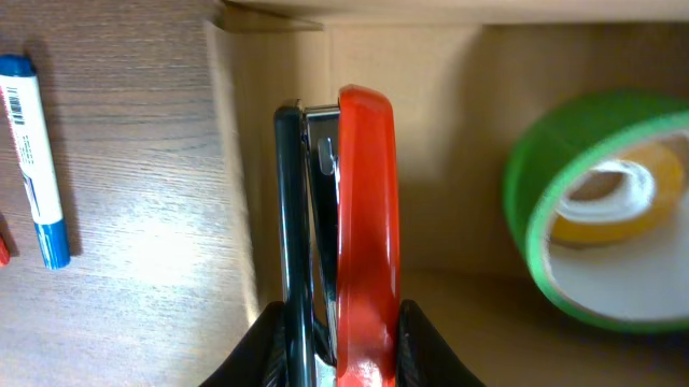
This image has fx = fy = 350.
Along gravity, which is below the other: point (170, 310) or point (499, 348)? It's point (170, 310).
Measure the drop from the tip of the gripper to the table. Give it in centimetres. I'd estimate 10.1 cm.
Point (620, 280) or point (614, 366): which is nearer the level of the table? Point (620, 280) is lower.
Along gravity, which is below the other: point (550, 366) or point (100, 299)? Point (100, 299) is lower.
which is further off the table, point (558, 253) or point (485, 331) Point (485, 331) is higher.
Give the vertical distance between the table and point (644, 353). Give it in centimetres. It's 4.8 cm up.
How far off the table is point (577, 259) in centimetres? Its height is 1.8 cm.
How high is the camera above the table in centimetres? The camera is at 17.2 cm.
